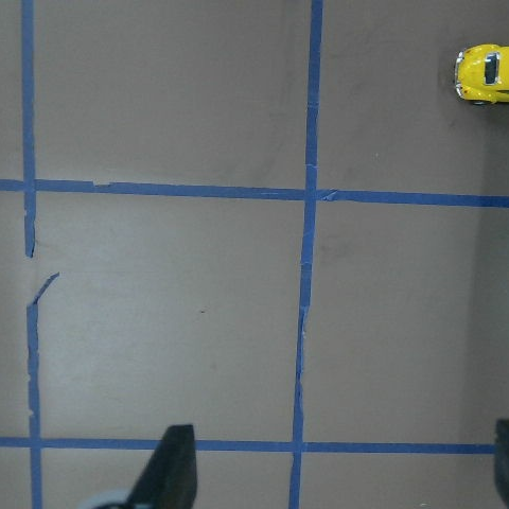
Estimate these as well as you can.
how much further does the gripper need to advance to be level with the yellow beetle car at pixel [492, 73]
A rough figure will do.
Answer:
0.26 meters
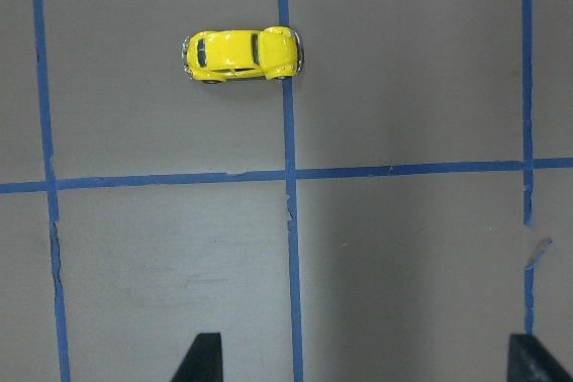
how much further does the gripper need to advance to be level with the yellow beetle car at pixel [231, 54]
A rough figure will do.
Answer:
0.29 meters
